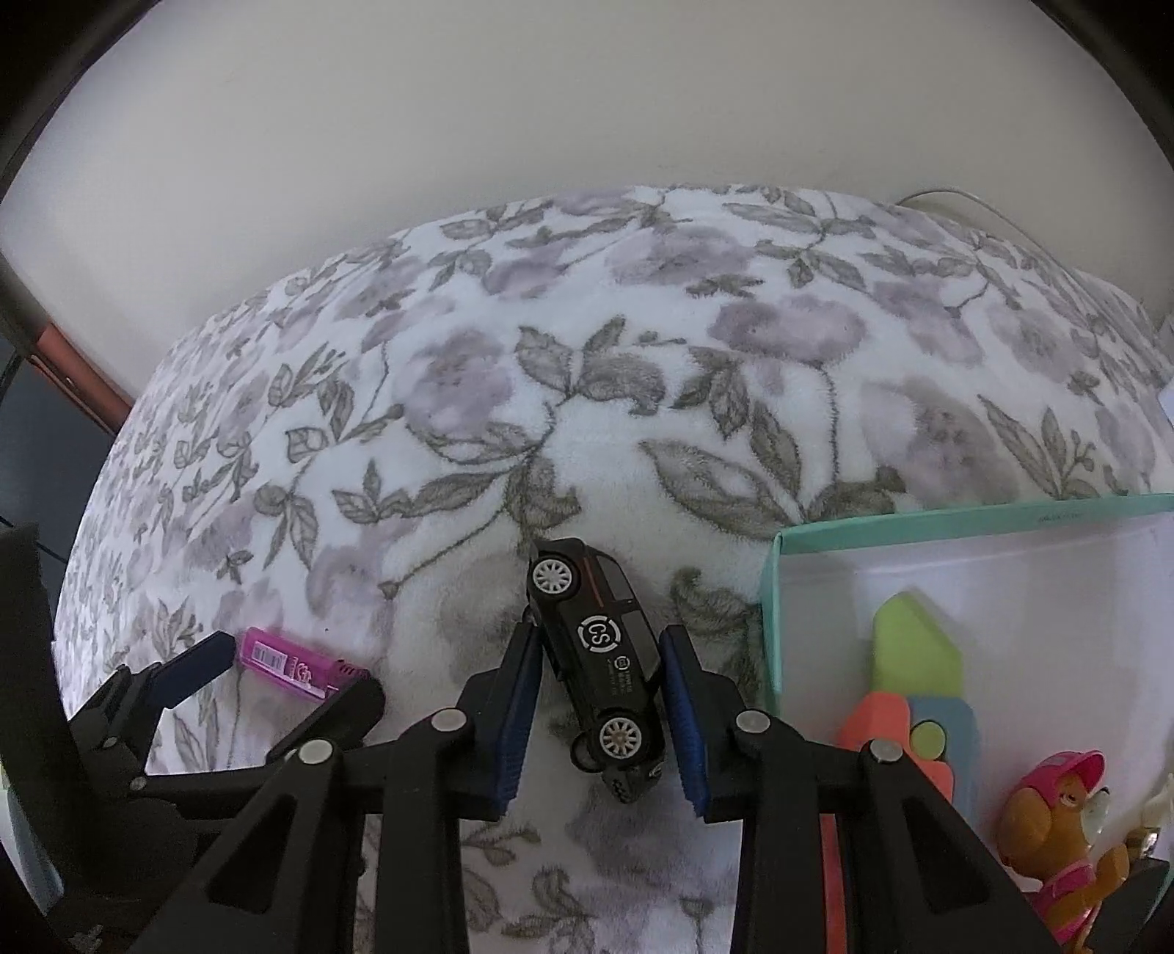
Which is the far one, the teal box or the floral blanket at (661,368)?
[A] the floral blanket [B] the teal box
[A] the floral blanket
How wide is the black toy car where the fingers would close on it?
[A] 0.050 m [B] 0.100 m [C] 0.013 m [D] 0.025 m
[D] 0.025 m
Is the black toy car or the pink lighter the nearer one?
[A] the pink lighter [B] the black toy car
[B] the black toy car
